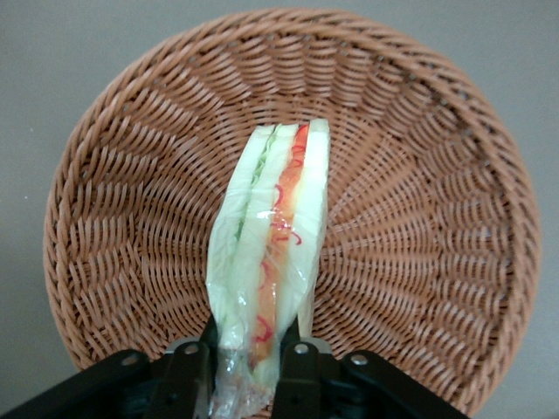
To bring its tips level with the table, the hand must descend 94 millimetres.
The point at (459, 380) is 51 millimetres above the table.
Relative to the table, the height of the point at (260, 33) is 55 millimetres.
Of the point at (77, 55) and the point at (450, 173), the point at (77, 55) is lower.
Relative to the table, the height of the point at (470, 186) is 40 millimetres.
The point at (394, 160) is 15 millimetres above the table.
